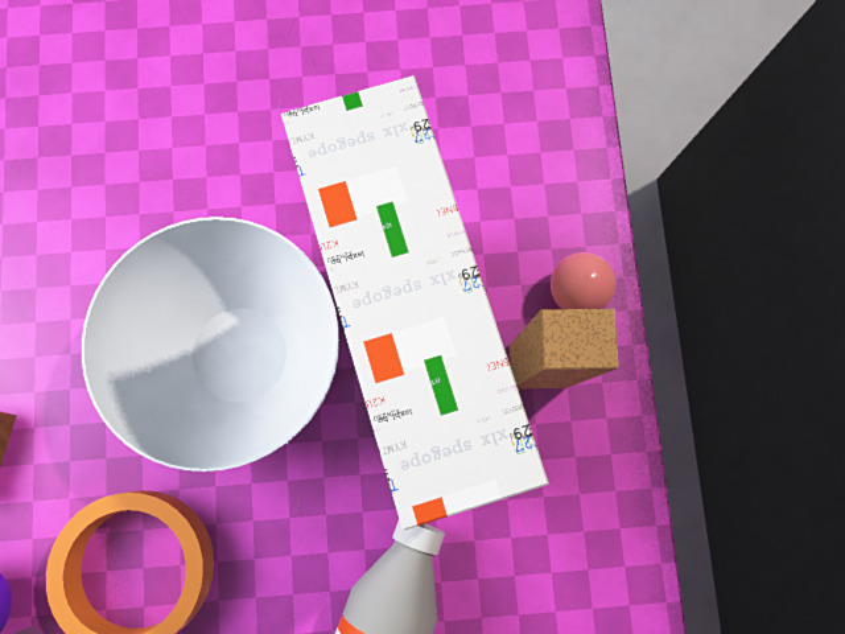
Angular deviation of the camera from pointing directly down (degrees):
10
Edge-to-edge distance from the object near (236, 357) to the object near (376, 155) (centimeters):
1.0
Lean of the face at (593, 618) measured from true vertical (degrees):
90
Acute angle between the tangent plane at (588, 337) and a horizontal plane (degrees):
0
